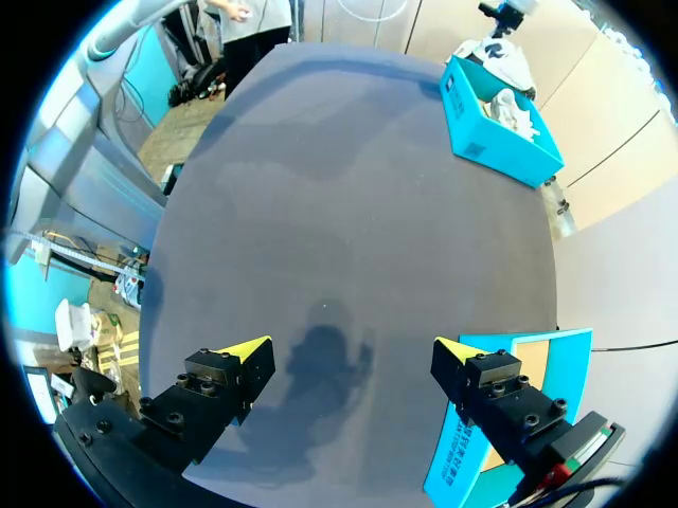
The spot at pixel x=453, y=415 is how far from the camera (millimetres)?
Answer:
293 mm.
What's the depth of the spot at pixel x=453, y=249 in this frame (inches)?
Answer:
15.6 in or so.
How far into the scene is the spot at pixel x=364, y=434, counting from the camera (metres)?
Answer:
Approximately 0.300 m.
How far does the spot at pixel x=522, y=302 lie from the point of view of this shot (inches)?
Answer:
Estimated at 15.2 in.
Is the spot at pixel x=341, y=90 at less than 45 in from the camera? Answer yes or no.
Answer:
yes
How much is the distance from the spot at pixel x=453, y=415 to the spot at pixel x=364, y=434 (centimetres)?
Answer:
Around 15.9 cm, point to point.
